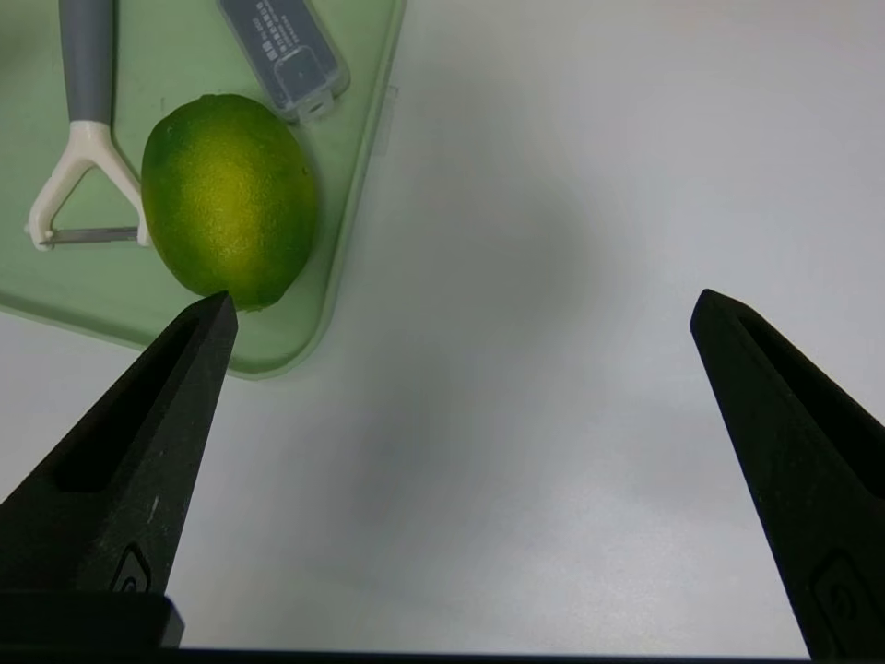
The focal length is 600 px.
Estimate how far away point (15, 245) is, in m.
0.30
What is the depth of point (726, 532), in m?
0.23
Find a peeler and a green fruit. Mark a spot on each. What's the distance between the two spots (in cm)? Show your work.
Peeler: at (92, 67), depth: about 27.4 cm
Green fruit: at (227, 178), depth: about 21.1 cm
Difference in the image plane: about 10.7 cm
Depth difference = 27.4 - 21.1 = 6.3 cm
Straight-line distance = sqrt(difference in the image plane^2 + depth difference^2) = sqrt(10.7^2 + 6.3^2) = 12.4 cm
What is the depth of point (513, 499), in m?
0.25
